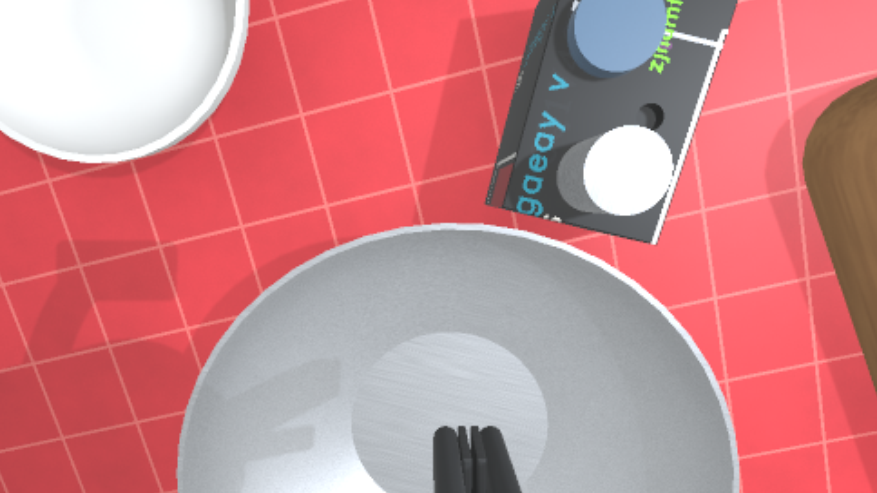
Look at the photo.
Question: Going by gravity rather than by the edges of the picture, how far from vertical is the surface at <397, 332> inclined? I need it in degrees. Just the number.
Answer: 62

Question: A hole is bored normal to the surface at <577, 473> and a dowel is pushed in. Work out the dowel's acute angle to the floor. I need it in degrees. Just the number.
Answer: 59

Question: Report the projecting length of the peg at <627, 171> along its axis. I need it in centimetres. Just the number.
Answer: 3

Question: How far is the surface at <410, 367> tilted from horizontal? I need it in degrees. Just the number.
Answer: 0

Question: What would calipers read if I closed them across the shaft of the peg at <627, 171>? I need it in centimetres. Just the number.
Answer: 2

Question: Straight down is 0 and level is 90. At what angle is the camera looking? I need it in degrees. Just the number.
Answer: 6

